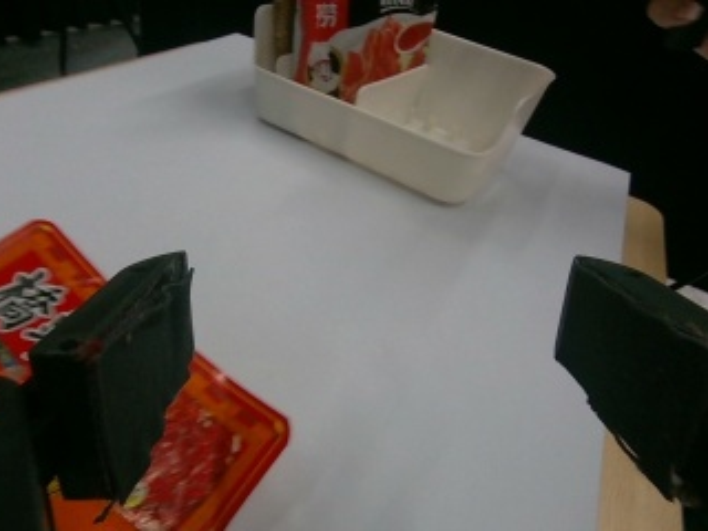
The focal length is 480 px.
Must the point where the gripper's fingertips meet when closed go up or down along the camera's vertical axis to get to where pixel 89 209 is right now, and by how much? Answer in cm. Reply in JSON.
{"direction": "up", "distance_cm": 4.4}

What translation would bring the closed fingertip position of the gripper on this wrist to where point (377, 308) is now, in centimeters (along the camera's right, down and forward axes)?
(0.9, 1.8, 17.0)

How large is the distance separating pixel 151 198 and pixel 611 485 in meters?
0.317

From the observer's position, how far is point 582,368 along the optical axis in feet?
0.304

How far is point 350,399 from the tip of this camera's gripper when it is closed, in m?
0.131

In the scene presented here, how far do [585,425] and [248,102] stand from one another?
0.397 m

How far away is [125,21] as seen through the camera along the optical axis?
7.500 feet

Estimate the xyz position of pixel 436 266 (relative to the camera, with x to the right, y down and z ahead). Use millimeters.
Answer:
(55, 1, 327)

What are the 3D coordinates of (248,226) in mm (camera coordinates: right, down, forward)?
(-71, -26, 320)

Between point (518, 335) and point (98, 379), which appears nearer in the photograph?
point (98, 379)

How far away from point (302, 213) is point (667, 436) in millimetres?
290

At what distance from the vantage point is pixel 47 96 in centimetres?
40.2

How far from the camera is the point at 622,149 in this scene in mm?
665

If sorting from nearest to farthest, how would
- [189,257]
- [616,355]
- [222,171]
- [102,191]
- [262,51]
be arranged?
[616,355], [189,257], [102,191], [222,171], [262,51]

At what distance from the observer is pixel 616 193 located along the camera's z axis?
0.474 metres

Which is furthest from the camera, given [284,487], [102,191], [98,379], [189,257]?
[102,191]

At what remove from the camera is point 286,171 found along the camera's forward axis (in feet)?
1.261

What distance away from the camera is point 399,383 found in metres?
0.246

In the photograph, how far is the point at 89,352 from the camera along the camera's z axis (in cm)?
6.2

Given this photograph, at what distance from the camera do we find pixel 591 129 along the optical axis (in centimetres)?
65.9

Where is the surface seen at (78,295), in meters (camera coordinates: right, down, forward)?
(-0.138, 0.015, 0.233)

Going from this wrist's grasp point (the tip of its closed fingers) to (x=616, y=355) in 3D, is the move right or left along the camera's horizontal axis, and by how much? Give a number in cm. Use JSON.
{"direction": "right", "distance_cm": 4.1}

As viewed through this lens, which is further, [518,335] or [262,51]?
[262,51]

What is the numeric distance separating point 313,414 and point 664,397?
169 millimetres

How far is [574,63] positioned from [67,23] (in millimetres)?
2359

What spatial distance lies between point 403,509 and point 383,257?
16.4cm

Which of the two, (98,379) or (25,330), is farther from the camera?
(25,330)
